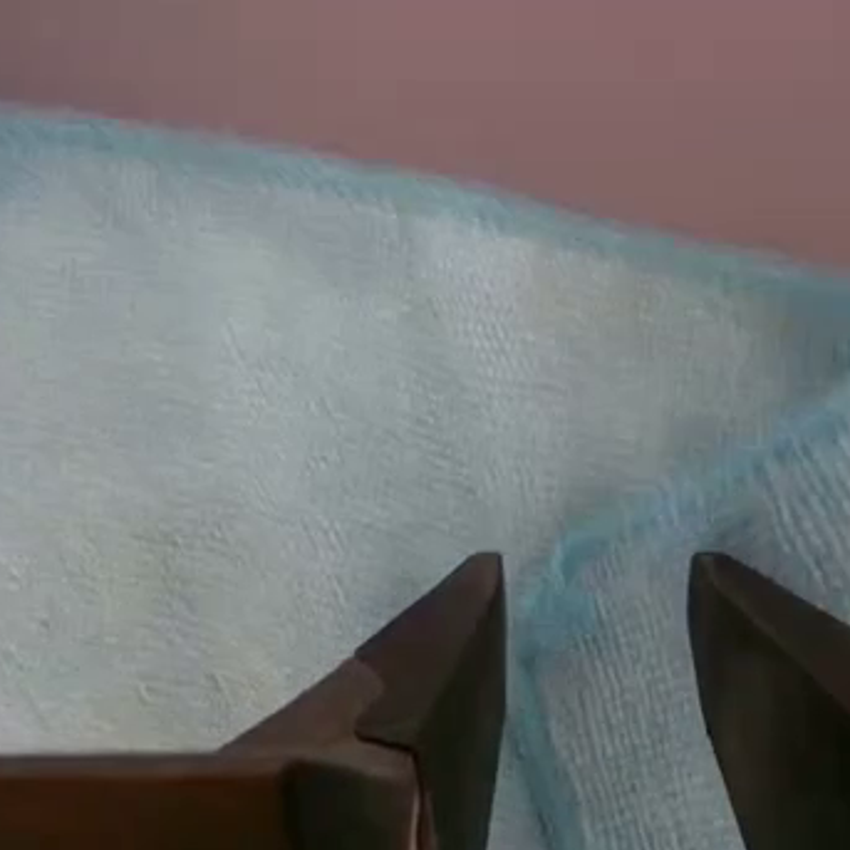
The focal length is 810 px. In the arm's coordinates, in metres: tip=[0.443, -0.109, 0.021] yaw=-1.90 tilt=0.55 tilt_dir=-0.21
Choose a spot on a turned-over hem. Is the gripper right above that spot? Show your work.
Turned-over hem: pixel (578, 583)
Going straight down, the gripper lands at: (595, 595)
Error right in the image ≈ -0.003 m
Error up in the image ≈ 0.001 m
Image right, in the arm's axes = (cos(yaw), sin(yaw)) = (cos(-1.90), sin(-1.90)) = (-0.323, -0.946)
Image up, in the arm's axes = (-sin(yaw), cos(yaw)) = (0.946, -0.323)
Move = error right · image right + error up · image up = -0.003 · (-0.323, -0.946) + 0.001 · (0.946, -0.323) = (0.002, 0.003) m
Goal = tip + move = (0.443, -0.109) + (0.002, 0.003) = (0.445, -0.106) m
Distance to move = √(0.002² + 0.003²) = 0.004 m
Lined up (within 0.02 m)? 0.004 < 0.02, so yes
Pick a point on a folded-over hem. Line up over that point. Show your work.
Folded-over hem: pixel (714, 484)
Going straight down, the gripper lands at: (595, 595)
Error right in the image ≈ 0.018 m
Error up in the image ≈ 0.016 m
Image right, in the arm's axes = (cos(yaw), sin(yaw)) = (cos(-1.90), sin(-1.90)) = (-0.323, -0.946)
Image up, in the arm's axes = (-sin(yaw), cos(yaw)) = (0.946, -0.323)
Move = error right · image right + error up · image up = 0.018 · (-0.323, -0.946) + 0.016 · (0.946, -0.323) = (0.009, -0.022) m
Goal = tip + move = (0.443, -0.109) + (0.009, -0.022) = (0.452, -0.131) m
Distance to move = √(0.009² + (-0.022)²) = 0.024 m
Lined up before moving (within 0.02 m)? 0.024 ≥ 0.02, so no
